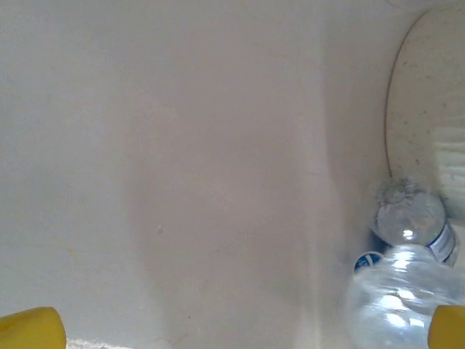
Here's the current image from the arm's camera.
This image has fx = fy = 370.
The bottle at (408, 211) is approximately 46mm in width.
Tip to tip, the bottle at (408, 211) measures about 73mm.
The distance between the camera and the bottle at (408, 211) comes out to 282mm.
